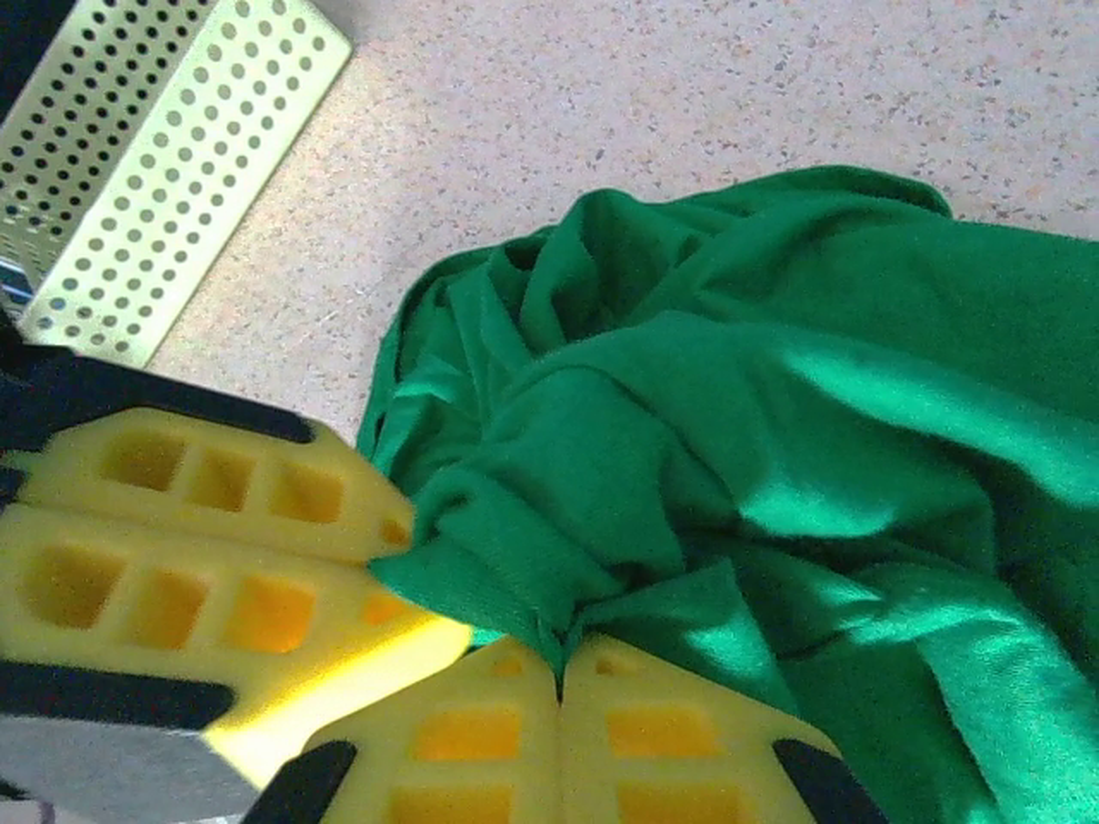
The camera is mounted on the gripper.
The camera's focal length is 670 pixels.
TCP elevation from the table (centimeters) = 15.8
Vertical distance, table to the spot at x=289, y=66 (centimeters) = 3.2
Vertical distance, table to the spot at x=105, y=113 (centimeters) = 3.4
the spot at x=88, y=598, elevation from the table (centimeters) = 19.6
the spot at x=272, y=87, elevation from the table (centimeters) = 3.3
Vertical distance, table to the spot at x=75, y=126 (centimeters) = 4.7
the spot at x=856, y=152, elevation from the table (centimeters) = 0.0
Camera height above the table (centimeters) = 24.6
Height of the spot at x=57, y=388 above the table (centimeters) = 20.0
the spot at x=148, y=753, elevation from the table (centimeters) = 19.2
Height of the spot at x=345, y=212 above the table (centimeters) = 0.0
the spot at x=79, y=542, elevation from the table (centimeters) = 20.0
